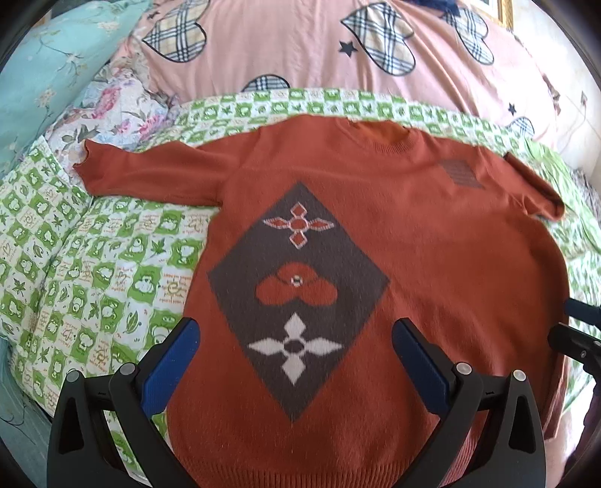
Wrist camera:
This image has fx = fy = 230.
1. depth from camera for the rust-orange sweater at x=431, y=240
23 centimetres
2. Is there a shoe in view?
No, there isn't.
3. Give me the range from the camera to the point at x=126, y=294.
21 centimetres
4. From where the camera sits, does the point at x=258, y=197 lie nearer than the point at x=241, y=338?
no
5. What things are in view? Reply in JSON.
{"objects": ["sweater", "green-and-white patterned bedding", "pink fabric with hearts", "floral fabric", "light blue fabric", "gripper fingers"]}
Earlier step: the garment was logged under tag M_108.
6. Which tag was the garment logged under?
The garment was logged under tag M_108.
7. distance camera the grey diamond motif at x=296, y=293
20 centimetres
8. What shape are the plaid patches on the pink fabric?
They are hearts.
